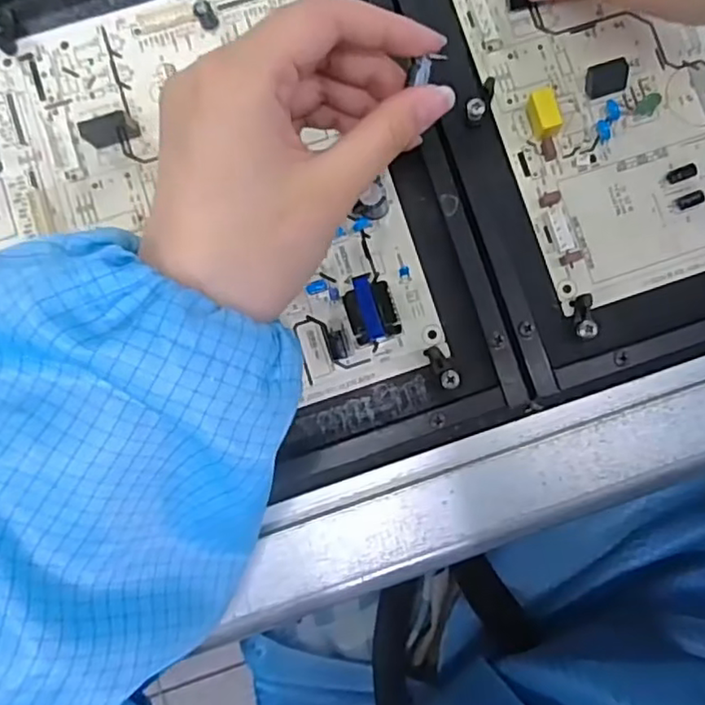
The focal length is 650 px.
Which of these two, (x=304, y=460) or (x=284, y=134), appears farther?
(x=304, y=460)

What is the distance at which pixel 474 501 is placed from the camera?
0.273 m

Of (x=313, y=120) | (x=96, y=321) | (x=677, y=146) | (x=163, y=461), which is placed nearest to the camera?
(x=96, y=321)

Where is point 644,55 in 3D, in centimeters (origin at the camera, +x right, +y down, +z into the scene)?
(13.8, -14.0, 28.1)

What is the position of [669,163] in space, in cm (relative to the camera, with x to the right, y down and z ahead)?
(14.8, -8.8, 27.8)

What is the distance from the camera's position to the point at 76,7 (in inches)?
12.20

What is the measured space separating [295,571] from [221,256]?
14.6 centimetres

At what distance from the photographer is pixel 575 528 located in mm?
431

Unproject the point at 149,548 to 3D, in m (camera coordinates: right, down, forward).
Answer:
(-0.066, 0.065, 0.234)

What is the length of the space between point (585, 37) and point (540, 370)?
0.159 m

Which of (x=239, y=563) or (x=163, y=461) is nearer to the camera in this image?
(x=163, y=461)

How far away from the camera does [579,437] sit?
268 millimetres

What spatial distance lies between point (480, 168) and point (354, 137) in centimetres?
9.7

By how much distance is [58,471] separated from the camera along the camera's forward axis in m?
0.201

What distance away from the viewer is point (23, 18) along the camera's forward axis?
0.309 metres

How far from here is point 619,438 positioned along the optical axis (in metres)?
0.266

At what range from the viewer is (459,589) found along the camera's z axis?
414 millimetres

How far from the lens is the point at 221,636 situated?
28.1 centimetres

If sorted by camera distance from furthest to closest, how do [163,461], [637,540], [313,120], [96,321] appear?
[637,540], [313,120], [163,461], [96,321]

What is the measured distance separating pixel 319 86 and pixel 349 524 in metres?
0.175

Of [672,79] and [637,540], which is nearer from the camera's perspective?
[672,79]

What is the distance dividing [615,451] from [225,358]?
0.561ft

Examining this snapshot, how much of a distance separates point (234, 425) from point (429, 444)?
0.366 ft
